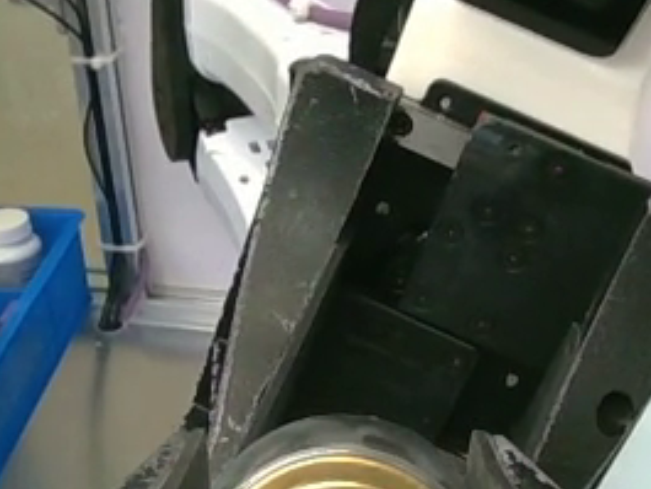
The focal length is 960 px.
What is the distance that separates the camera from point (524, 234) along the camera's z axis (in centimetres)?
22.0

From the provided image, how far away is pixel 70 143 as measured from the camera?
79.5cm

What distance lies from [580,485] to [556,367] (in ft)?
0.092

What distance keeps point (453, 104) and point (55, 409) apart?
0.578 metres

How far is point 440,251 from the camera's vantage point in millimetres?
225

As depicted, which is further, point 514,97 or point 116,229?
point 116,229

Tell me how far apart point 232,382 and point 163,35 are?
1.269 feet

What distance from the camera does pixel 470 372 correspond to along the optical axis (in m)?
0.231

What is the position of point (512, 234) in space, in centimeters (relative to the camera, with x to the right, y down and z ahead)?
(4.3, -0.2, 22.0)

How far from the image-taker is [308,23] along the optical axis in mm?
463

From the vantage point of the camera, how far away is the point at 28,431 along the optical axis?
70.8 cm

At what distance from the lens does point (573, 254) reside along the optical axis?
218 millimetres

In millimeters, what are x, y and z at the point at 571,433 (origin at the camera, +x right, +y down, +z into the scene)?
(53, 41, 202)

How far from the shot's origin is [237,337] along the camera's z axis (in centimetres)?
20.5

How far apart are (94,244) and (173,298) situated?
3.18 inches

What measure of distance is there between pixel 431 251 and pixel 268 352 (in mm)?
48

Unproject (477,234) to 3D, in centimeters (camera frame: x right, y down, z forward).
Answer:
(3.5, -0.2, 22.2)

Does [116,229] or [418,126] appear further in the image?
[116,229]

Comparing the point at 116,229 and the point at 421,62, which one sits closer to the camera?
the point at 421,62

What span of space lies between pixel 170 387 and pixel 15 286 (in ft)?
0.484

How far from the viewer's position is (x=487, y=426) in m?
0.231
